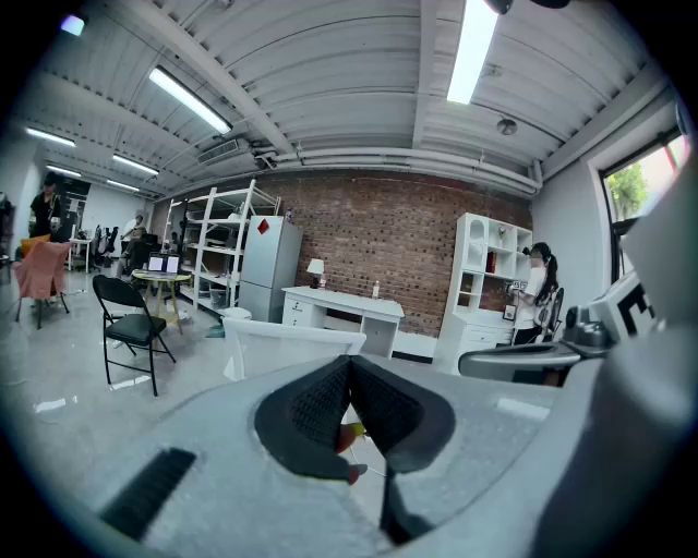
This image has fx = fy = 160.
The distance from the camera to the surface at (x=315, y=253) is 92.2 inches.
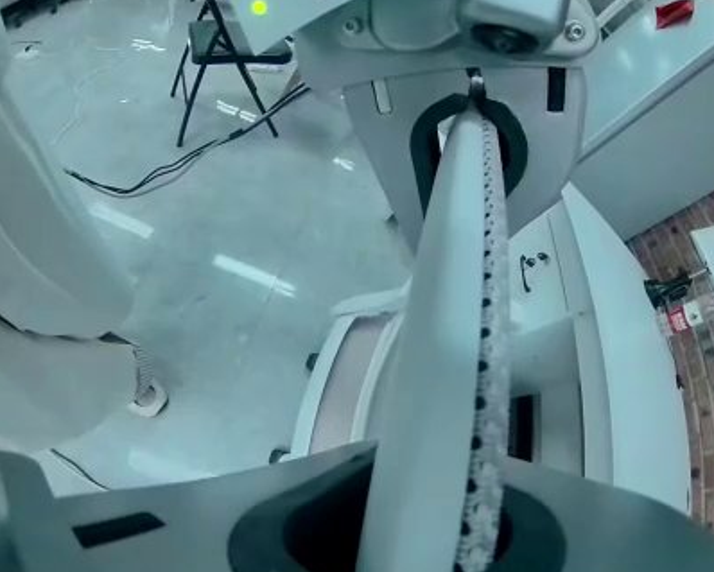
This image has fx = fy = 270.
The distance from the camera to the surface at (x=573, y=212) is 18.6 inches.
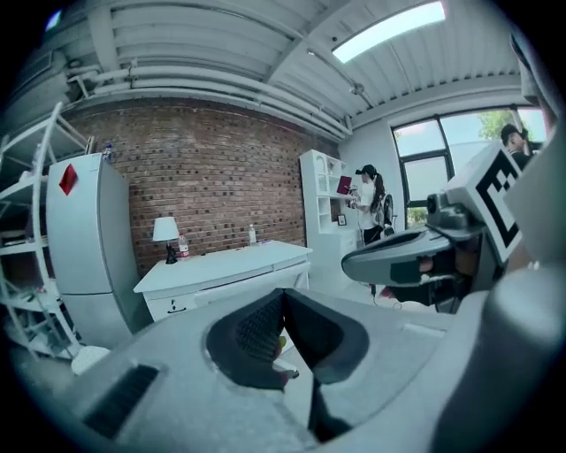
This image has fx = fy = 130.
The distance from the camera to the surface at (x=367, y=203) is 59.7 inches.
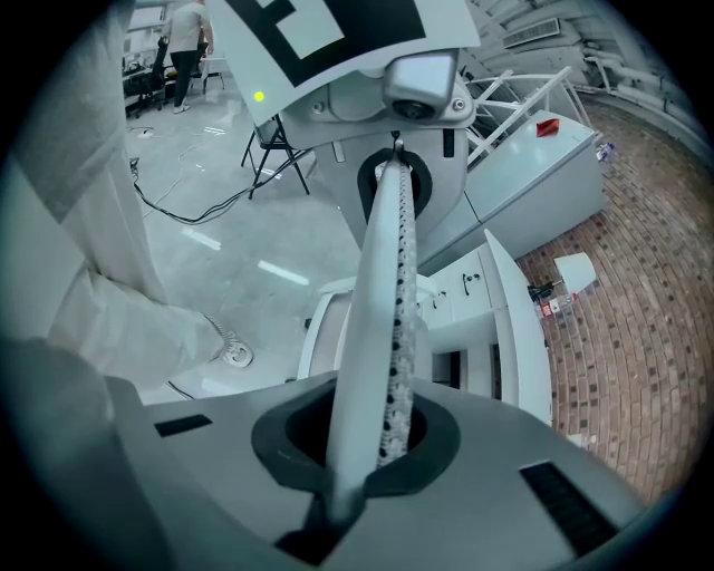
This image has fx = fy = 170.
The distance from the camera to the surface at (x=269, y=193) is 41.1 inches.
